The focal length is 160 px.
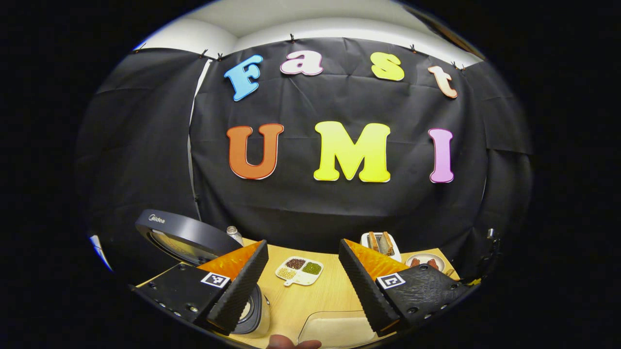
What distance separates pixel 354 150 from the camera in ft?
2.054

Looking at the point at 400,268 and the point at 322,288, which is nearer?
the point at 400,268

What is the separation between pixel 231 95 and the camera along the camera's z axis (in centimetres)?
65.2

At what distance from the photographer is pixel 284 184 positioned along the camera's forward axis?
2.228 ft

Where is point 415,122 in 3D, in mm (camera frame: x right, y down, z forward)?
(481, -281, 541)

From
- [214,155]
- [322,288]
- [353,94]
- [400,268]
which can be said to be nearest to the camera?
[400,268]

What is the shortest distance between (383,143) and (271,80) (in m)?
0.639

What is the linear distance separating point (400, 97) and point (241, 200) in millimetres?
956

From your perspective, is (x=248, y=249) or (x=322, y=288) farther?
(x=322, y=288)

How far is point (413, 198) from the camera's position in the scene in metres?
0.581

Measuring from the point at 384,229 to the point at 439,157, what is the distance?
0.456m

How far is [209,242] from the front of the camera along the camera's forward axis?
0.467ft

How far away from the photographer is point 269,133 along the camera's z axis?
0.660m

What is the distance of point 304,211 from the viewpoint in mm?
660

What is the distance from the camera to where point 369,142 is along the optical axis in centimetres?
61.1

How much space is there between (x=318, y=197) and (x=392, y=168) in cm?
35.8

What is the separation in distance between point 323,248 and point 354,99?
0.792m

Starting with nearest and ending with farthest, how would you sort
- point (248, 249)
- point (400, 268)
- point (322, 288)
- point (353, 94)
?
point (400, 268) → point (248, 249) → point (322, 288) → point (353, 94)

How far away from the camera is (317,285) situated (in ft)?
1.250

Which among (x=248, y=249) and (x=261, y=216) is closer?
(x=248, y=249)

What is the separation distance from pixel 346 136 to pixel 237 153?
1.680ft

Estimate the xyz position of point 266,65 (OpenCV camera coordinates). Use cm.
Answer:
(-22.9, -67.9, 59.7)

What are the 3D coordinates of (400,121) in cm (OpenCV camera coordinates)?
(40.7, -28.3, 56.6)
